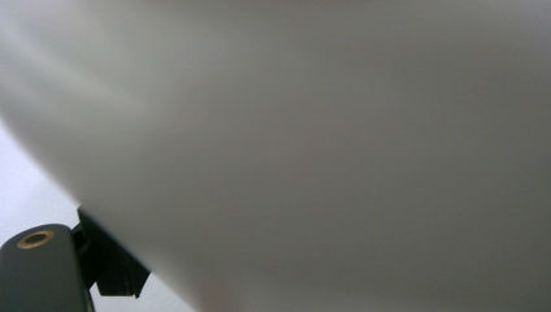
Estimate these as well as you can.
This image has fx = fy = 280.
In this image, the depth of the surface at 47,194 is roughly 16 cm.
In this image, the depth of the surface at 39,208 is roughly 15 cm.
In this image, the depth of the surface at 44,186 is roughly 16 cm.
